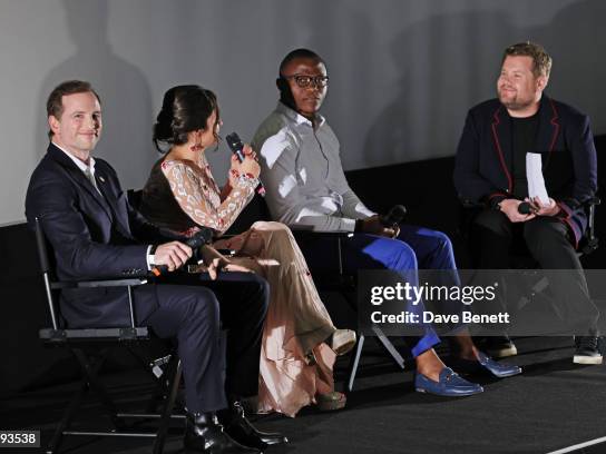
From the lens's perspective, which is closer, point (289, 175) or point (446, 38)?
point (289, 175)

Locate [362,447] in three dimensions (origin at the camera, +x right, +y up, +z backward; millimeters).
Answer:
(200, -744, -7076)

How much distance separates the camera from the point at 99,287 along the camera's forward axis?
6.90 m

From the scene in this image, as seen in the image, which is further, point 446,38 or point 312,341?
point 446,38

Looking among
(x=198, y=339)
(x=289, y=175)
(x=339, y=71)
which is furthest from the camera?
(x=339, y=71)

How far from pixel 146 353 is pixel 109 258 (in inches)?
115

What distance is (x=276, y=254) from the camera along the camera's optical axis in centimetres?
785

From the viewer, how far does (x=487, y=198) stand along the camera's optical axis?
932 centimetres

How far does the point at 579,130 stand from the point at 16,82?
2585 mm

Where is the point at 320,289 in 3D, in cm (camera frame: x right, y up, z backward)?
(7, -26, -859)

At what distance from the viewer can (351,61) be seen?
10783mm

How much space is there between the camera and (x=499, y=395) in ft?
26.7

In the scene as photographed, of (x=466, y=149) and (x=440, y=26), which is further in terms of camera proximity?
(x=440, y=26)

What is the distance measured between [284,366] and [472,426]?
847 mm

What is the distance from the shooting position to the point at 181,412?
810cm

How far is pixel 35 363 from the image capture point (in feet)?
29.2

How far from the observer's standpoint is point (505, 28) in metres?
11.9

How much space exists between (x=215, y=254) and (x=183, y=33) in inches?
87.5

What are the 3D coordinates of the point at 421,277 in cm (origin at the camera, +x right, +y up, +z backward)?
(50, -21, -889)

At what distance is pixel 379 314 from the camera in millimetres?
8813

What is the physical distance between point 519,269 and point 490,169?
0.52 meters

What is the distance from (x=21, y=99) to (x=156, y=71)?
871 mm

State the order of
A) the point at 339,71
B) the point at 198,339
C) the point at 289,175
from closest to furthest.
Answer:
1. the point at 198,339
2. the point at 289,175
3. the point at 339,71
